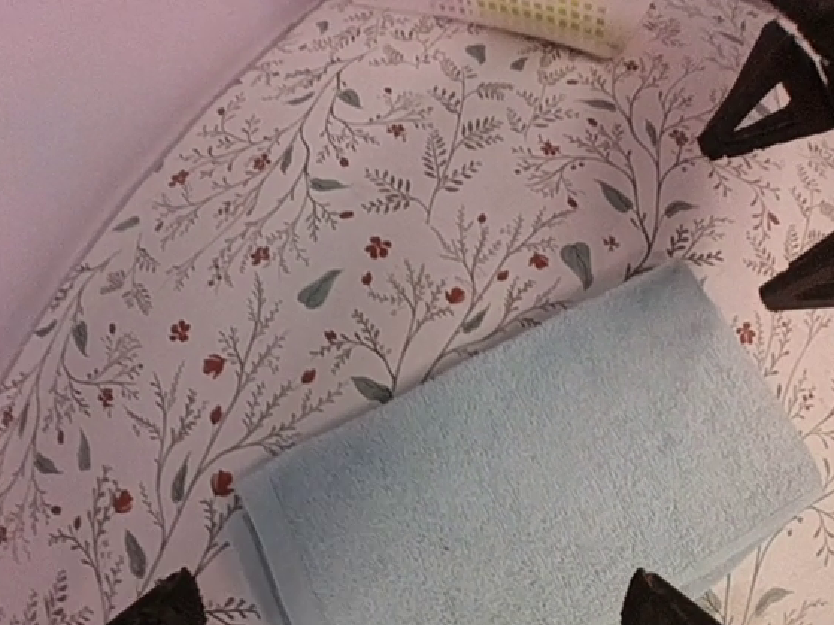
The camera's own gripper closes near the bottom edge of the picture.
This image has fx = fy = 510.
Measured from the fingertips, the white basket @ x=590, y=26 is 411 millimeters away.
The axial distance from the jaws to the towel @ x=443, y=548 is 114 millimeters.
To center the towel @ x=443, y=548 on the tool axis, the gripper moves 15 millimeters to the right and 107 millimeters down.
